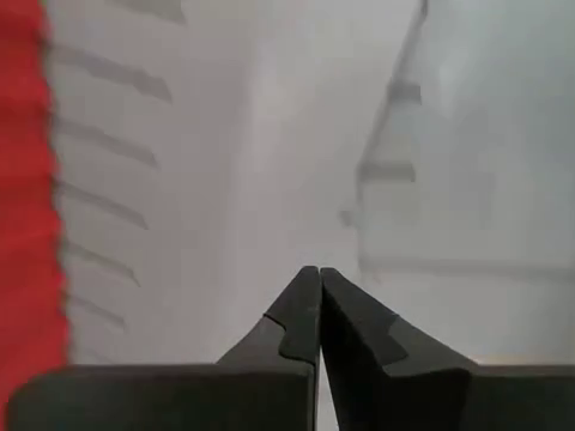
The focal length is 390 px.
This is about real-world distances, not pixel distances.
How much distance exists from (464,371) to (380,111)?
0.135m

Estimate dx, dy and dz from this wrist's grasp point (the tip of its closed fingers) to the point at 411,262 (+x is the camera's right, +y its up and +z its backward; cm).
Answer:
(4.6, -0.2, -6.5)

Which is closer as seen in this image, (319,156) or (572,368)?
(572,368)

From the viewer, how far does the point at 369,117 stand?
15.9 centimetres

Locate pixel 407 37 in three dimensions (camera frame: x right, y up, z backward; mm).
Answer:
(46, 68, -149)

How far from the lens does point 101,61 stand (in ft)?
0.561

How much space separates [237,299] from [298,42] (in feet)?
0.401

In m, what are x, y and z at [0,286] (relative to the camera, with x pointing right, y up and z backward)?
(-0.136, -0.034, -0.181)

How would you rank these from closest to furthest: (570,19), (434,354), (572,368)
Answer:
(572,368) < (434,354) < (570,19)

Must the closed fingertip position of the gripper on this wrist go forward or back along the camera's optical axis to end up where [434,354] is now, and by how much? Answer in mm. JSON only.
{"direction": "back", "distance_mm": 48}

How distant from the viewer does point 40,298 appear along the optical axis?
203 mm

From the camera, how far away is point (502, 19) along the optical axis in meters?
0.141

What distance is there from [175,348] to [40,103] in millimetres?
142

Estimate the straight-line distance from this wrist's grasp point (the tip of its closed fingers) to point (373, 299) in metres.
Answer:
0.027

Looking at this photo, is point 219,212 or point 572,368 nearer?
point 572,368

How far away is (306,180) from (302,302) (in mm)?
96

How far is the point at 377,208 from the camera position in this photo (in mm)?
169

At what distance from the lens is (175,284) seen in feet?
0.651

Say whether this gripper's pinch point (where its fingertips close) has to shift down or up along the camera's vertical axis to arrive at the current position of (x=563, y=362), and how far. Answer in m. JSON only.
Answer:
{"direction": "down", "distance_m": 0.047}

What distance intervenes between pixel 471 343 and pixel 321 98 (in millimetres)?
130

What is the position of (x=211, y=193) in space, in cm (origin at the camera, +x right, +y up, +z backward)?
(-3.5, 1.0, -18.1)

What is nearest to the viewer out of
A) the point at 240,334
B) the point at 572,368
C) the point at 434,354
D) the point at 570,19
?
the point at 572,368

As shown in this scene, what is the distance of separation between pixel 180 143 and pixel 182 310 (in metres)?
0.087

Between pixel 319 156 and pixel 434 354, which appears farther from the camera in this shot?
pixel 319 156

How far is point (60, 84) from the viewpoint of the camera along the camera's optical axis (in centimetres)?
17.7

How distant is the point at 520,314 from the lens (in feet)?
0.566

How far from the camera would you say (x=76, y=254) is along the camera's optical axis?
0.678ft
